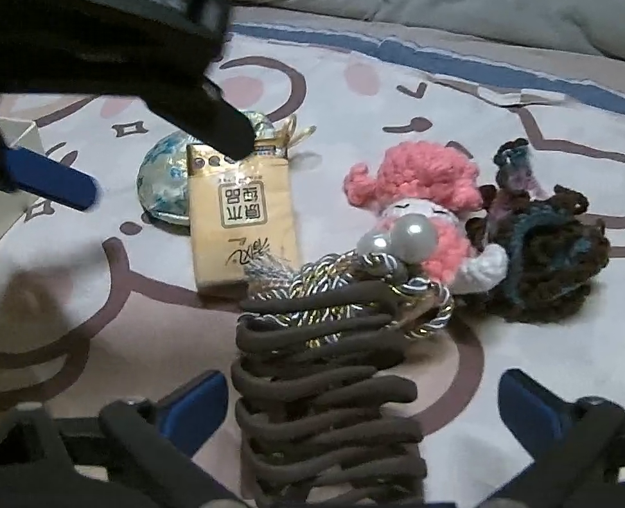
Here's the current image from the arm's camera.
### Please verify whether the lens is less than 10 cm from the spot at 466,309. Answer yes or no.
no

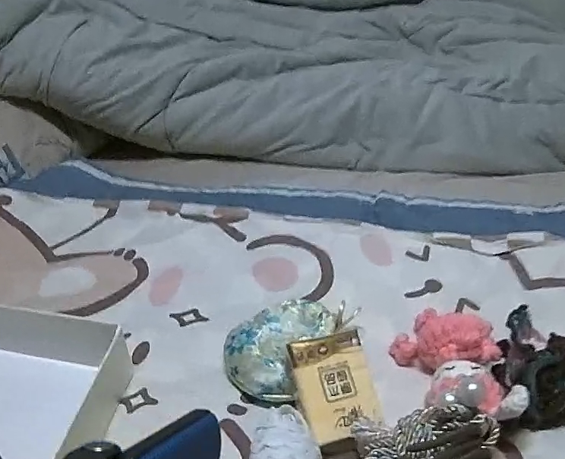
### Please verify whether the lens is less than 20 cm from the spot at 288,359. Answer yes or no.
no

